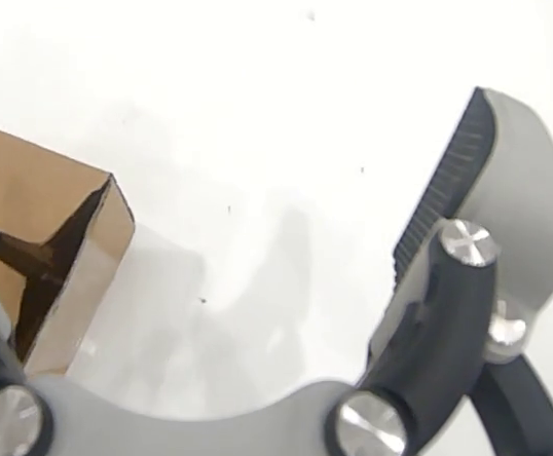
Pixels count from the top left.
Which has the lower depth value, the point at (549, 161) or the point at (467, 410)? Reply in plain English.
The point at (549, 161) is nearer.
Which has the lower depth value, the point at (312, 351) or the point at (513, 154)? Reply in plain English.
The point at (513, 154) is nearer.
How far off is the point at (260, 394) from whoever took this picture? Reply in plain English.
About 0.25 meters.
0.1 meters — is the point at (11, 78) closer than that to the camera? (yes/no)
No.
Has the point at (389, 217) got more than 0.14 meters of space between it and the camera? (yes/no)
Yes.
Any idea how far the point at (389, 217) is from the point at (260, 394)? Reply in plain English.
roughly 0.11 meters
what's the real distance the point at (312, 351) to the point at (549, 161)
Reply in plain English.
They're about 0.19 meters apart.
